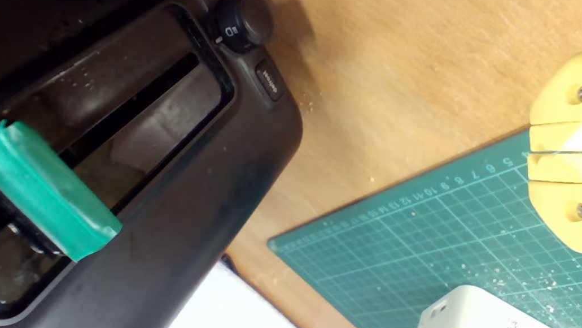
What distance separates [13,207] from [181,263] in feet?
0.32

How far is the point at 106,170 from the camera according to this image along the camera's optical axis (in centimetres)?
21.7

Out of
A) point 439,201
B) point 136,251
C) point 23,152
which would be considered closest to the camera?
point 23,152

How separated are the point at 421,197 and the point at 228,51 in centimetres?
22.4

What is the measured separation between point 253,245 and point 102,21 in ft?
1.42

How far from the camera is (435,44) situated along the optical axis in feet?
0.96

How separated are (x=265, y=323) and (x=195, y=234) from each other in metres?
0.46

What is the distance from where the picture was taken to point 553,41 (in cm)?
25.6

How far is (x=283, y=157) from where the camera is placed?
0.33 meters

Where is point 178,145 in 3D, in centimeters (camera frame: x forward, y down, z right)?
(25.0, -1.1, -6.7)

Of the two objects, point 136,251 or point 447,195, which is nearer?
point 136,251

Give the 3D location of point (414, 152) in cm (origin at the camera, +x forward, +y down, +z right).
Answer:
(36.1, -1.0, 10.7)

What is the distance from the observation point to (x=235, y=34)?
0.27m

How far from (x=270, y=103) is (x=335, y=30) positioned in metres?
0.08

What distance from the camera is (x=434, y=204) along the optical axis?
0.39 metres

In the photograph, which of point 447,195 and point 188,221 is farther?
point 447,195

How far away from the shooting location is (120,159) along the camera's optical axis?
223 mm

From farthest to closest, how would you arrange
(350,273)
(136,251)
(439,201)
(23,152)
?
(350,273), (439,201), (136,251), (23,152)

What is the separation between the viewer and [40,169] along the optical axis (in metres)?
0.17

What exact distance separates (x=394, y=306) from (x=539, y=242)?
22.0cm

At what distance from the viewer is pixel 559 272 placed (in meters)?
0.37

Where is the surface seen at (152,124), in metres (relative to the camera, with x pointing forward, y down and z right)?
(0.238, -0.022, -0.079)

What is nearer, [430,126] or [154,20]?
[154,20]
